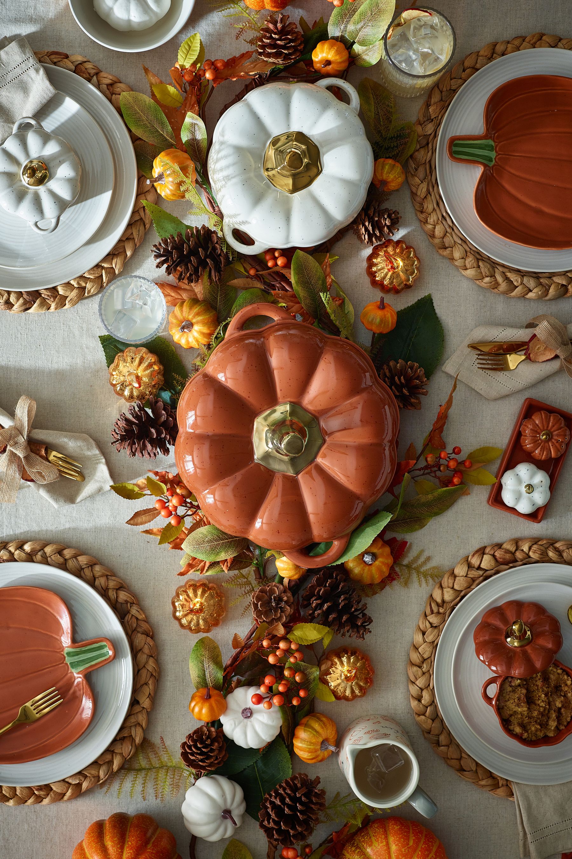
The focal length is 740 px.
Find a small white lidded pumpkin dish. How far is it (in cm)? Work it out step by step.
Location: (289, 164)
Edge pixels: (237, 250), (340, 80)
Apparent size = √((340 − 237)² + (250 − 80)²) = 199 px
Physical size ≈ 21.8 cm
Distance from the camera = focal length × physical size ÷ apparent size = 740 × 21.8 ÷ 199 = 81.1 cm
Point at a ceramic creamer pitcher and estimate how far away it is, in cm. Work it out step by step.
Location: (380, 737)
Edge pixels: (351, 722), (428, 816)
Apparent size = √((428 − 351)² + (816 − 722)²) = 122 px
Physical size ≈ 13.8 cm
Distance from the camera = focal length × physical size ÷ apparent size = 740 × 13.8 ÷ 122 = 83.7 cm
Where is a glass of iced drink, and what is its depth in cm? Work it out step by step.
Location: (416, 51)
Edge pixels: (396, 94), (435, 10)
Apparent size = √((435 − 396)² + (94 − 10)²) = 93 px
Physical size ≈ 11.3 cm
Distance from the camera = focal length × physical size ÷ apparent size = 740 × 11.3 ÷ 93 = 89.9 cm
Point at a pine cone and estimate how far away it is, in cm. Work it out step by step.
Location: (191, 254)
Edge pixels: (153, 254), (226, 254)
Apparent size = 226 − 153 = 73 px
Physical size ≈ 8.6 cm
Distance from the camera = focal length × physical size ÷ apparent size = 740 × 8.6 ÷ 73 = 87.2 cm
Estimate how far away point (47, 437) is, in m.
0.91
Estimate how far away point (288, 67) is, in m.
0.91
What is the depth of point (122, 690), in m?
0.91
